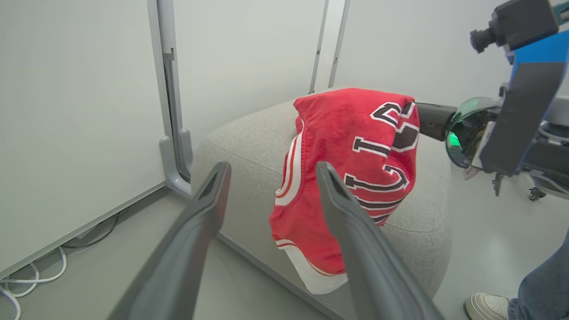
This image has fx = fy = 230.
Work out whether the spot at pixel (x=459, y=230) or the spot at pixel (x=362, y=12) is the more distant one. The spot at pixel (x=362, y=12)
Let me know how far beyond the spot at pixel (x=357, y=180) the spot at pixel (x=155, y=221) sits along the viewing direction. In inches, please. 21.2in
What's the z-distance of the spot at pixel (x=485, y=63) from the camera (inches)? 38.7in
What's the distance from my viewpoint to the spot at pixel (x=201, y=109) (inches)? 31.7in
